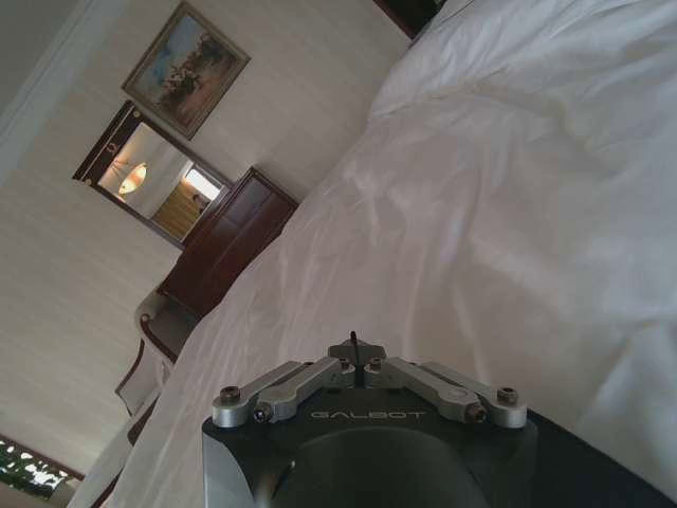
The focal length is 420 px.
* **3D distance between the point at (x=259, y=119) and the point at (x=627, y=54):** 317.4 cm
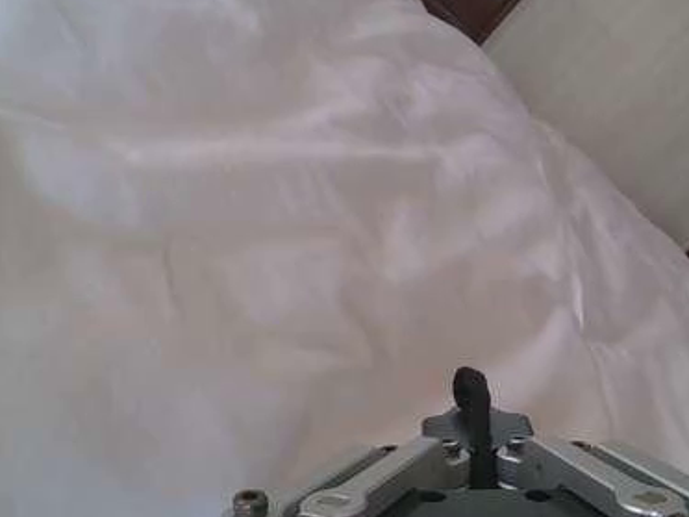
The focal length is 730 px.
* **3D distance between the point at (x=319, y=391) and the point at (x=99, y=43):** 21.2 cm
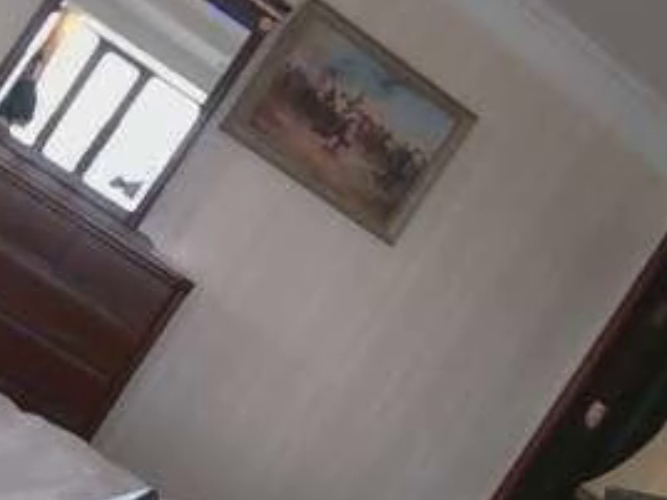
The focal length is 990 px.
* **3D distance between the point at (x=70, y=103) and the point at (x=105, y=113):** 12.4 cm
